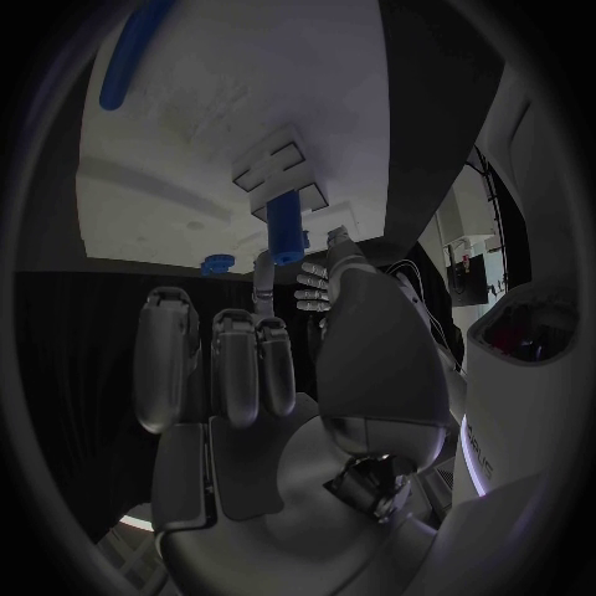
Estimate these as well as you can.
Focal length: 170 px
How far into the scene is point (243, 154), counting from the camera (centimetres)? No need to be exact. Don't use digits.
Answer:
Ten centimetres
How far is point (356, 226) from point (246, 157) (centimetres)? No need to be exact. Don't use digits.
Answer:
Twenty centimetres
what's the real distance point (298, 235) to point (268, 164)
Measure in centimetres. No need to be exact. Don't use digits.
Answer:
Five centimetres
